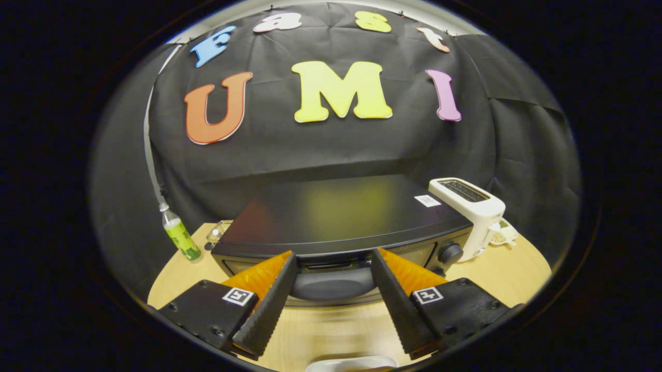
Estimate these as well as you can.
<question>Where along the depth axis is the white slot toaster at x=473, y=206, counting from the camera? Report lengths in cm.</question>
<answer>about 23.3 cm</answer>
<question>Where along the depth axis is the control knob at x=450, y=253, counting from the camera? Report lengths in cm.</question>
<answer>about 16.0 cm</answer>
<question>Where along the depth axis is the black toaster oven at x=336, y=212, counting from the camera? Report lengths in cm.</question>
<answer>about 21.7 cm</answer>
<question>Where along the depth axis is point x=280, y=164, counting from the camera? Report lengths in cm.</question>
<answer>about 52.3 cm</answer>
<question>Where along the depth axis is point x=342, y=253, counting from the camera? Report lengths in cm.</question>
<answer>about 14.4 cm</answer>
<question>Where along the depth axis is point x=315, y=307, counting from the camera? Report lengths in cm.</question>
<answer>about 23.0 cm</answer>
